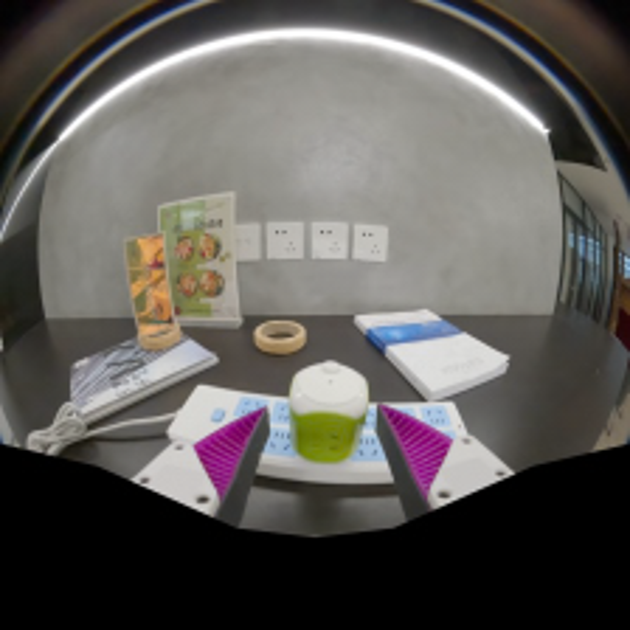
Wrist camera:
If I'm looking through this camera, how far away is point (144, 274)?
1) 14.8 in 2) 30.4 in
1) 14.8 in
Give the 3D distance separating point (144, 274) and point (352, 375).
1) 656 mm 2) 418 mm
2) 418 mm
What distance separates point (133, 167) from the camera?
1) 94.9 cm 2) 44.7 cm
2) 44.7 cm
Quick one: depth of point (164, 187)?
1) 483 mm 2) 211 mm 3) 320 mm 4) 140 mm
1) 483 mm
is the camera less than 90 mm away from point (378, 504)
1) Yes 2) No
2) No
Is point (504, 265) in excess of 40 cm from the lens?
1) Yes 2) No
1) Yes
